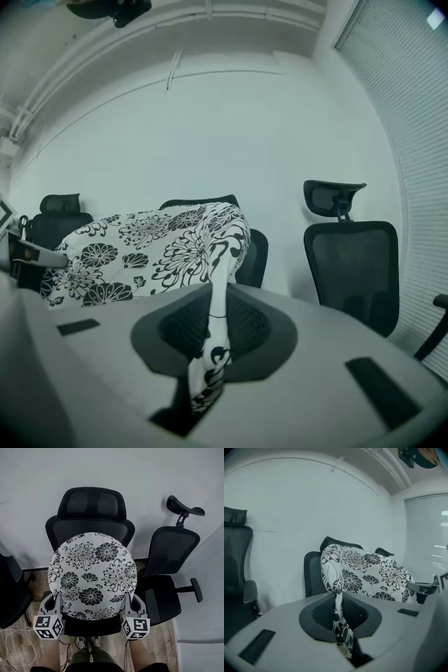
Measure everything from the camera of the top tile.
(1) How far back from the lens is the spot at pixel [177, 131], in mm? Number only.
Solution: 303
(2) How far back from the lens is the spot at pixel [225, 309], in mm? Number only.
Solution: 91
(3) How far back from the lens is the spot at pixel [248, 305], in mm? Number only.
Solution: 73
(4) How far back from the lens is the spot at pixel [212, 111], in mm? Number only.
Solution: 283
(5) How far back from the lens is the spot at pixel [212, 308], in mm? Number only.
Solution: 92
